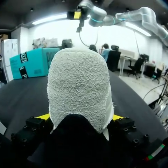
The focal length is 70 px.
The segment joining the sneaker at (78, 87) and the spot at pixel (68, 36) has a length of 127.2 inches.
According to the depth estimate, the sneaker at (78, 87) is 2.4 inches from the camera.
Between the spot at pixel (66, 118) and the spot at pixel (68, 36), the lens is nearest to the spot at pixel (66, 118).
